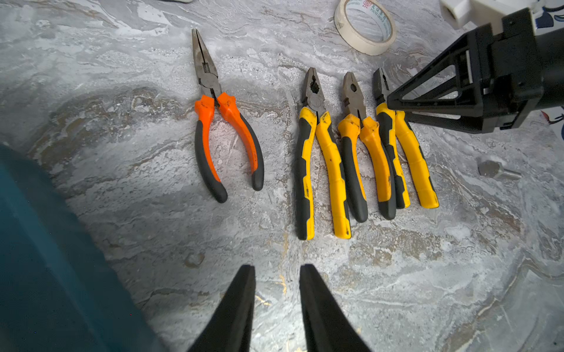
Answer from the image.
### Sweeping your eyes right to left across the picture, which one do you see second, the tape roll at (369, 47) or the pliers at (214, 98)?
The pliers

### A point one quarter of the way from the pliers at (214, 98) toward the tape roll at (369, 47) lies on which side of the pliers at (214, 98), right or left?
Right

### A laser rangefinder at the camera fires one pulse that strikes both the tape roll at (369, 47) and the pliers at (214, 98). Does the reflection off the tape roll at (369, 47) come back earlier?
No

